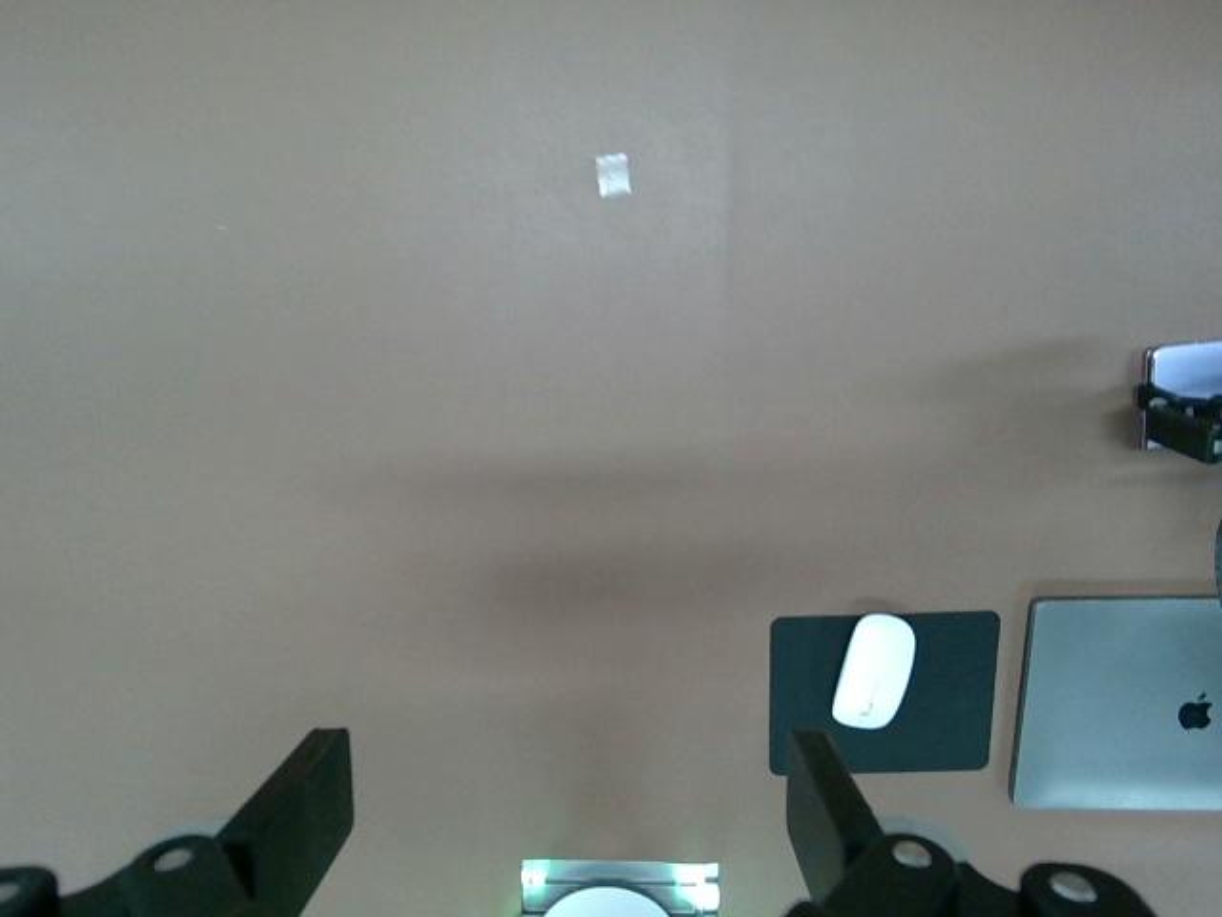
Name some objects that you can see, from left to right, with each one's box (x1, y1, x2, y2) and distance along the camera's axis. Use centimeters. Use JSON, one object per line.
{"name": "white tape piece", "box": [596, 153, 632, 199], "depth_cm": 58.6}
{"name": "black mouse pad", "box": [769, 611, 1001, 776], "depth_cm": 68.6}
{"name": "white computer mouse", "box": [832, 613, 915, 730], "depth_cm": 65.8}
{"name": "silver laptop", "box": [1010, 596, 1222, 810], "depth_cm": 67.2}

